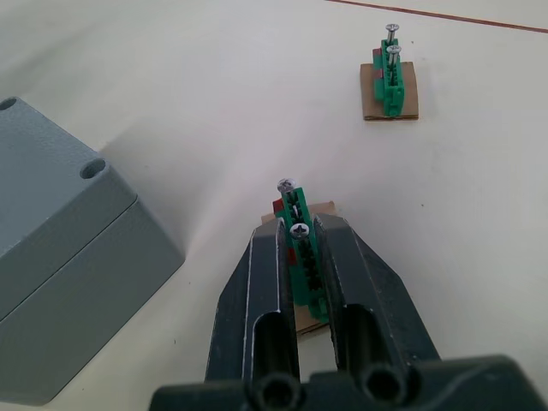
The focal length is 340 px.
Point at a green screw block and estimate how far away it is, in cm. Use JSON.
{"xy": [306, 286], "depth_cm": 10.2}
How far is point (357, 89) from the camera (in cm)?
18.5
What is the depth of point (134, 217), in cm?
10.6
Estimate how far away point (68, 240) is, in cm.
9.1
